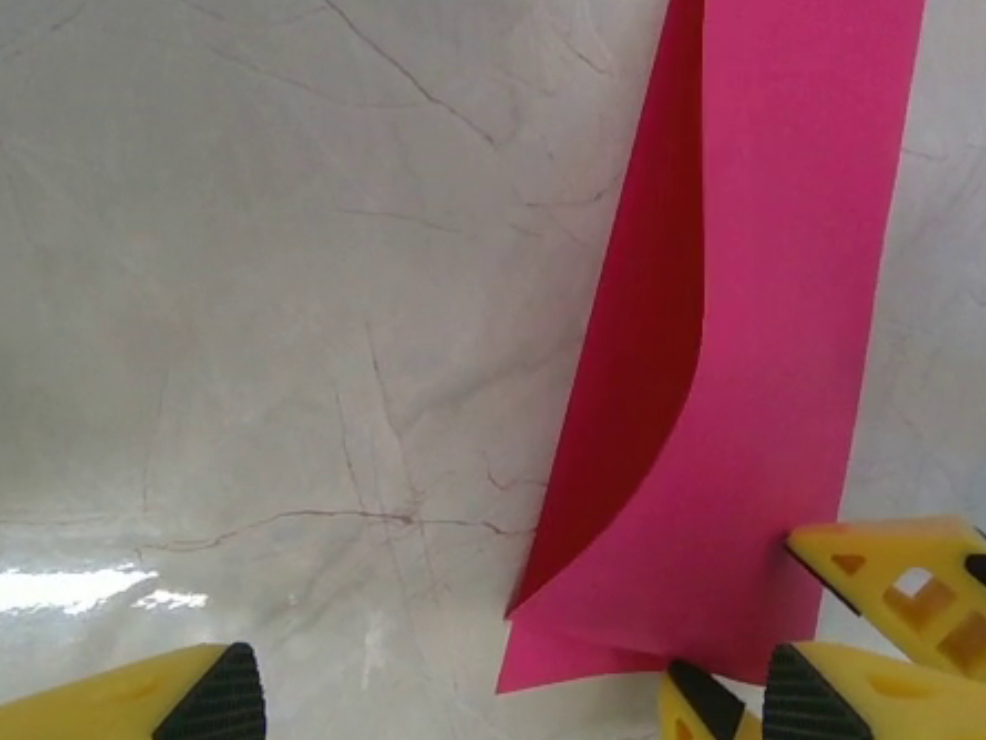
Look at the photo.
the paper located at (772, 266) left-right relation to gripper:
right
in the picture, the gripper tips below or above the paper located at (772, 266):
below
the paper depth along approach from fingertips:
0.118 m
